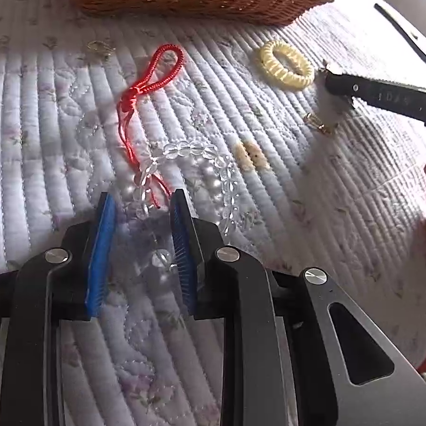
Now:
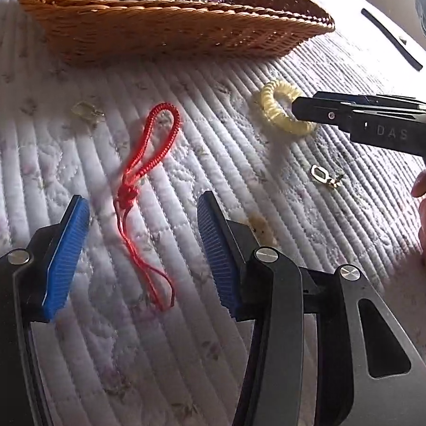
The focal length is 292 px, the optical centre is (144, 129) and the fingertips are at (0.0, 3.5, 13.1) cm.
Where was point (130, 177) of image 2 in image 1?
[134, 91]
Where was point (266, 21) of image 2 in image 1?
out of view
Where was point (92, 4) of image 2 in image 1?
out of view
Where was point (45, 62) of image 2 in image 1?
[66, 11]
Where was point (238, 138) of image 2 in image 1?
[236, 80]
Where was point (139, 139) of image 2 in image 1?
[145, 70]
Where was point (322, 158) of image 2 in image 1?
[318, 109]
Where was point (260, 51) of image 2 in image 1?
[263, 17]
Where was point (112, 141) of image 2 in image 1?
[121, 71]
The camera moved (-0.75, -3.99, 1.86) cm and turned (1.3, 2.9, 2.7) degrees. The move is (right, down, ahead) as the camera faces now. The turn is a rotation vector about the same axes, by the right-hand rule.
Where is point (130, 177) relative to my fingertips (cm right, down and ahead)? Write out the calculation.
Match in image 1: (134, 91)
Lens distortion: small
Corrected for the turn = (134, 91) rotated by (-1.3, -2.9, -2.7) degrees = (118, 98)
Disparity in y = 98 - 177 = -79 px
Pixels from centre = 98 - 129 = -31 px
Depth = (focal length · move down - pixels from centre · move ahead) / disparity = (292 · (-3.99) - (-31) · 1.86) / (-79) = (-1165.08 - (-57.66)) / (-79) = -1107.42 / (-79) = 14.0 cm
Right of the camera = (x - centre x) · depth / focal length = (130 - 144) · 14.0 / 292 = -0.7 cm
Down from the camera = (y - centre y) · depth / focal length = (177 - 129) · 14.0 / 292 = 2.3 cm
From the fingertips = (right, down, depth) - fingertips = (-0.7, 2.3, 14.0) - (0.0, 3.5, 13.1) = (-0.7, -1.2, 0.9) cm
Between the fingers? maybe
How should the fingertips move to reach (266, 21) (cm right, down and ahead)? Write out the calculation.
Match in image 1: out of view, so can't triangulate
Depth by eye ≈ 19.3 cm
Right of the camera ≈ 9.1 cm
Down from the camera ≈ -8.0 cm
From the fingertips = (right, down, depth) - fingertips = (9.1, -8.0, 19.3) - (0.0, 3.5, 13.1) = (9.1, -11.5, 6.2) cm
Between the fingers? no
